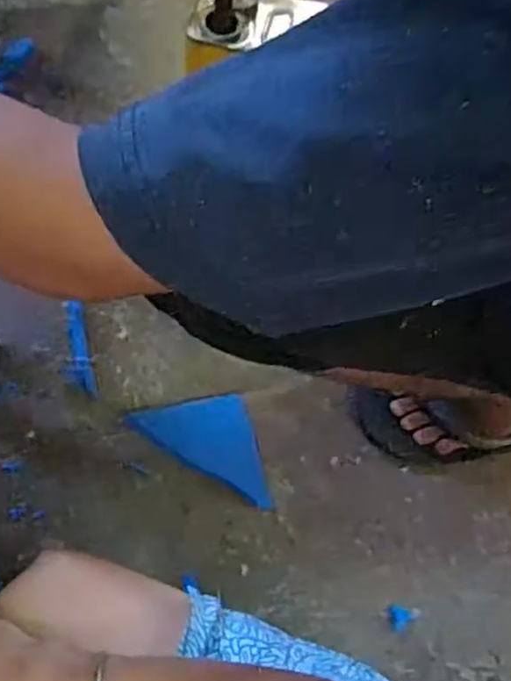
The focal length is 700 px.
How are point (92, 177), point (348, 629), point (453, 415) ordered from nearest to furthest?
point (92, 177), point (348, 629), point (453, 415)

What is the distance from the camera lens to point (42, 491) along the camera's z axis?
79.4cm

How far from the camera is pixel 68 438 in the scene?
0.82 m

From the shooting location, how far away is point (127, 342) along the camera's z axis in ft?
2.93

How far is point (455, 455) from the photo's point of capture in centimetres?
85.3

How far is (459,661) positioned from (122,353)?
0.54 m

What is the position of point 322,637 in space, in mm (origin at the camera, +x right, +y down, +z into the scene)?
(76, 337, 748)

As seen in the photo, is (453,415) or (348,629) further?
(453,415)

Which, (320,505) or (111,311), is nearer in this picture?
(320,505)

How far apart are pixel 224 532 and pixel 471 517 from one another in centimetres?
29.9

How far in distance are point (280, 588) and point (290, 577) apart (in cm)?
1.7

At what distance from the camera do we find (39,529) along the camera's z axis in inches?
30.39

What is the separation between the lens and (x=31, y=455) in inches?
31.96

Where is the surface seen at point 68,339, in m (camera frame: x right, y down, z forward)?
(-0.239, 0.002, 0.878)

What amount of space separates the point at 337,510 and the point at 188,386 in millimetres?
238

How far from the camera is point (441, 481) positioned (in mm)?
844

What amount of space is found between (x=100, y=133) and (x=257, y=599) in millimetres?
592

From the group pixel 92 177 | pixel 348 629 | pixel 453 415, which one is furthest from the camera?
pixel 453 415

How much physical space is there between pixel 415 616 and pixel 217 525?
0.25 metres

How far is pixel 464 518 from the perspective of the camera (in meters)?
0.83

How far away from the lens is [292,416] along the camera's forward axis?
0.85m

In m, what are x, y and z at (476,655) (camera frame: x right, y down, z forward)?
(0.248, 0.355, 0.751)

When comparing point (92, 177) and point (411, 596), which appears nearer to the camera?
point (92, 177)
